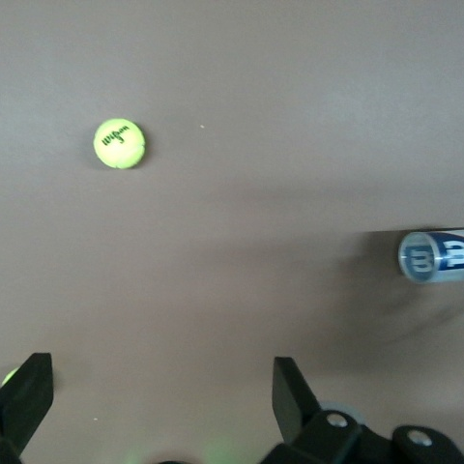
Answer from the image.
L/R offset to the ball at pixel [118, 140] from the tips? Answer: Left 8.1 cm.
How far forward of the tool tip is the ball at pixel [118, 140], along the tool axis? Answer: 34.9 cm.
